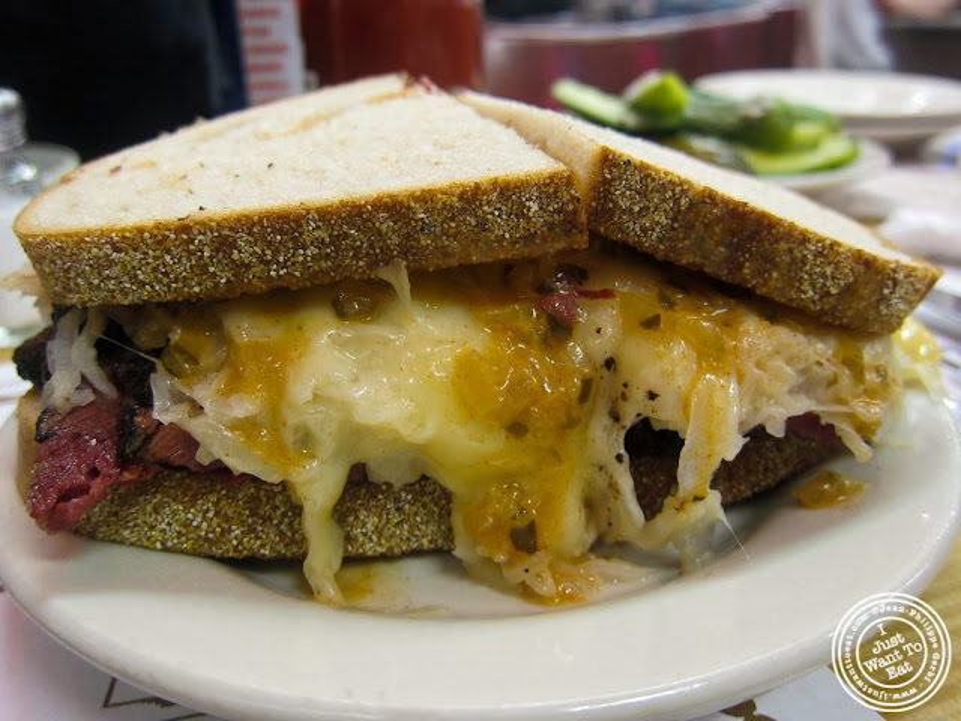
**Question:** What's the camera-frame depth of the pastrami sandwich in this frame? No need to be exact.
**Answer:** 173 mm.

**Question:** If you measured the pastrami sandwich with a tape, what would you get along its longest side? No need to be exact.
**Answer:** 145 mm.

